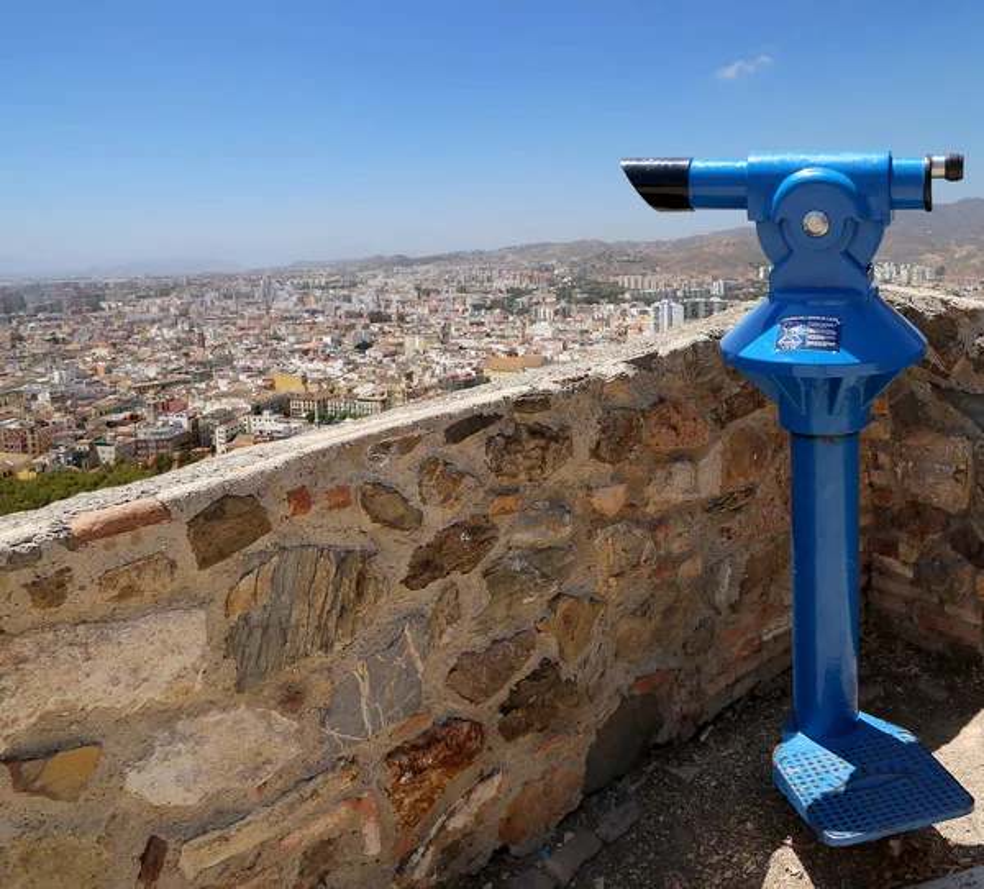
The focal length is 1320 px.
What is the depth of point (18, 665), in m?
2.292
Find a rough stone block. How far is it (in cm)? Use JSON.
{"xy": [214, 756], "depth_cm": 254.5}
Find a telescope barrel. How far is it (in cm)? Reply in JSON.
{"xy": [779, 166], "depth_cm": 267.4}
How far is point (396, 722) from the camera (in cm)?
280.0
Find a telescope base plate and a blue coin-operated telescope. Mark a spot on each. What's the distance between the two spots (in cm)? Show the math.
Telescope base plate: at (866, 783), depth: about 290.1 cm
Blue coin-operated telescope: at (824, 422), depth: about 275.2 cm
Gap across the image: about 79.9 cm
Depth gap = 290.1 - 275.2 = 14.9 cm
Straight-line distance = sqrt(gap across the image^2 + depth gap^2) = sqrt(79.9^2 + 14.9^2) = 81.3 cm
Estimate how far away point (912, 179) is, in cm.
258.7
